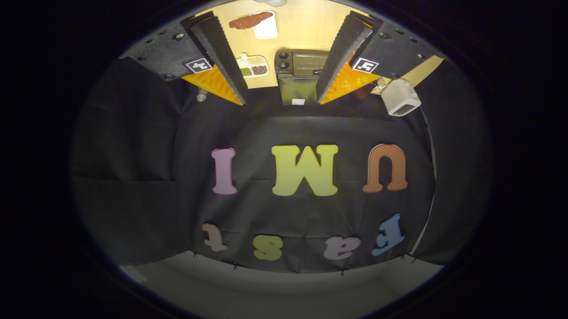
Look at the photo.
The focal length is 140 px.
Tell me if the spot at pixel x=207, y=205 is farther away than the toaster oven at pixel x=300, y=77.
Yes
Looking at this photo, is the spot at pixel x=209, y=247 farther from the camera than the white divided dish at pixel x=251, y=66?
Yes
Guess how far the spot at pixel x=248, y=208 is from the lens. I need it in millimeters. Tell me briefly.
Close to 755 mm.
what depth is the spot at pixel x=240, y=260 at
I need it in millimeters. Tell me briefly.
I'd say 724 mm.
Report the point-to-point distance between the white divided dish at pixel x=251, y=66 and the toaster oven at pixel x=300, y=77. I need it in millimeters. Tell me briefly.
About 282 mm.
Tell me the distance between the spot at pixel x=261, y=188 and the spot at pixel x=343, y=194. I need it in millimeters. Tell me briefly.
That's roughly 445 mm.
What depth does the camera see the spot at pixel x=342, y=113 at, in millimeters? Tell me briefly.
691 mm from the camera.
